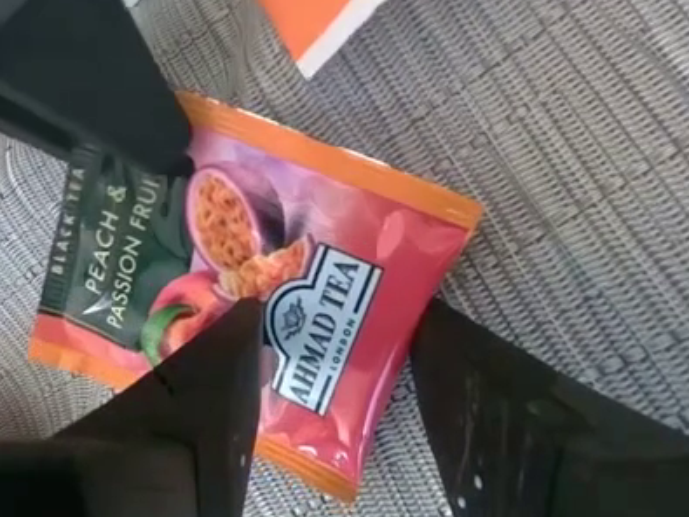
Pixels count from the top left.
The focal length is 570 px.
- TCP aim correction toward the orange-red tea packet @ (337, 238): left 0.002 metres and up 0.020 metres
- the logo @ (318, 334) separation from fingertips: 0.008 metres
